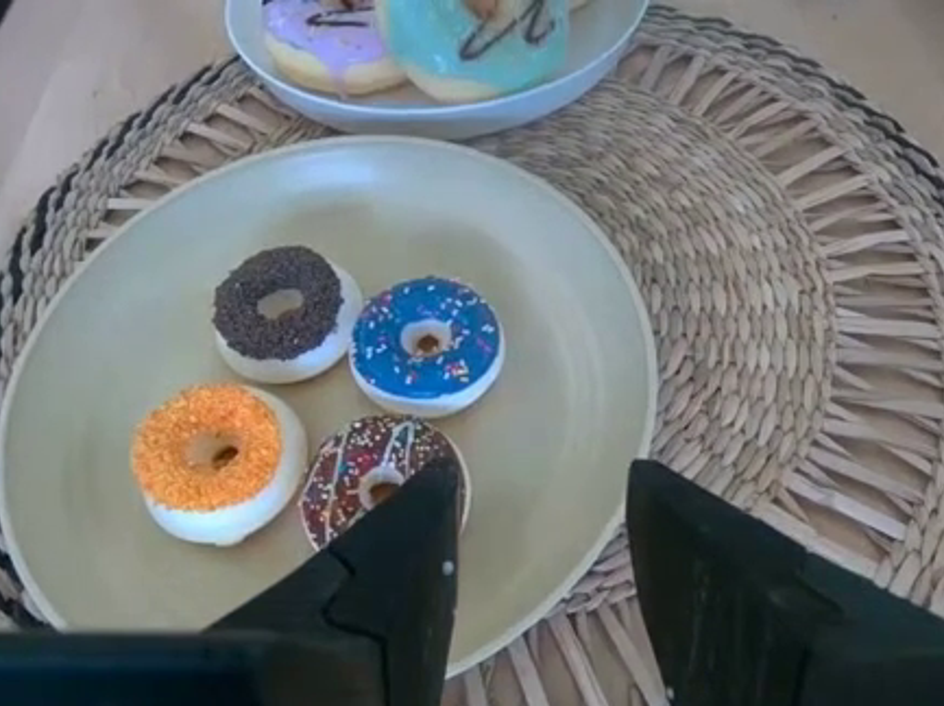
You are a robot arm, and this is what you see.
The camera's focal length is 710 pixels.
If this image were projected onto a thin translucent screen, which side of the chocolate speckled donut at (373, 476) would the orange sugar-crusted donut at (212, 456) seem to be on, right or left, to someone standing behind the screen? Right.
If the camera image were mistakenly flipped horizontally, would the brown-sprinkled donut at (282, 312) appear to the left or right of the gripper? Right.
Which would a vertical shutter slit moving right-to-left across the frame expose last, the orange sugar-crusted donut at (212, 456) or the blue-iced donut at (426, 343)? The orange sugar-crusted donut.
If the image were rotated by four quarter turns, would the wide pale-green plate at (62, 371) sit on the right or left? Left.
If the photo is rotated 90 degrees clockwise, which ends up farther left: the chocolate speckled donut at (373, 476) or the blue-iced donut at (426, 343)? The chocolate speckled donut.
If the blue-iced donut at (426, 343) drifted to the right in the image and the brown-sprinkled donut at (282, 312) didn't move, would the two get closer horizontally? No.
